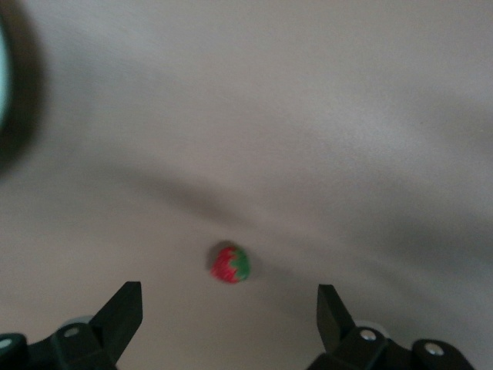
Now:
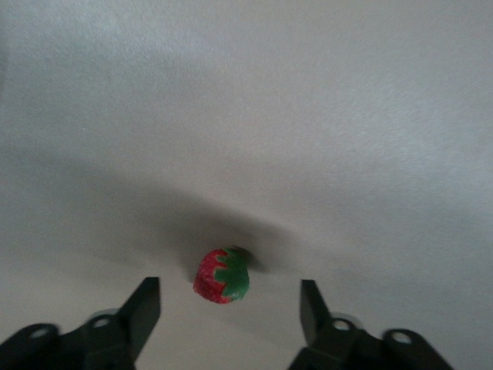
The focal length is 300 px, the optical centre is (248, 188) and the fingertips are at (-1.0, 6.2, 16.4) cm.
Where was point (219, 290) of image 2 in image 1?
[230, 275]
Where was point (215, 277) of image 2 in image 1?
[227, 267]
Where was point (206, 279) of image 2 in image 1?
[220, 269]
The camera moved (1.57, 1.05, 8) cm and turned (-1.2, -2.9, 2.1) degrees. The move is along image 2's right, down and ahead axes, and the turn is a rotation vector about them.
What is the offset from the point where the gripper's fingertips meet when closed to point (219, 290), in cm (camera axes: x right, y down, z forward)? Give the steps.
In image 1: (230, 275)
Lens distortion: small
Corrected for the turn = (230, 275) rotated by (1.2, 2.9, -2.1) degrees = (248, 268)
Disparity in x = 248 - 219 = 29 px
Pixels from centre = 248 - 248 = 0 px
Depth = (focal length * move right - pixels from centre * move ahead) / disparity = (300 * 1.57 - 0 * 8) / 29 = (471 - 0) / 29 = 471 / 29 = 16.2 cm
Right of the camera = (x - centre x) * depth / focal length = (219 - 248) * 16.2 / 300 = -1.6 cm
Down from the camera = (y - centre y) * depth / focal length = (290 - 188) * 16.2 / 300 = 5.5 cm
From the fingertips = (right, down, depth) - fingertips = (-1.6, 5.5, 16.2) - (-1.0, 6.2, 16.4) = (-0.6, -0.7, -0.2) cm
Would the fingertips close on that exact spot? yes
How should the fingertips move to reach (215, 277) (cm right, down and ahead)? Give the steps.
In image 1: (227, 267)
Lens distortion: small
Corrected for the turn = (227, 267) rotated by (1.2, 2.9, -2.1) degrees = (245, 261)
Disparity in x = 245 - 215 = 30 px
Pixels from centre = 245 - 248 = -3 px
Depth = (focal length * move right - pixels from centre * move ahead) / disparity = (300 * 1.57 - (-3) * 8) / 30 = (471 - (-24)) / 30 = 495 / 30 = 16.5 cm
Right of the camera = (x - centre x) * depth / focal length = (215 - 248) * 16.5 / 300 = -1.8 cm
Down from the camera = (y - centre y) * depth / focal length = (277 - 188) * 16.5 / 300 = 4.9 cm
From the fingertips = (right, down, depth) - fingertips = (-1.8, 4.9, 16.5) - (-1.0, 6.2, 16.4) = (-0.8, -1.3, 0.1) cm
Would the fingertips close on that exact spot? maybe
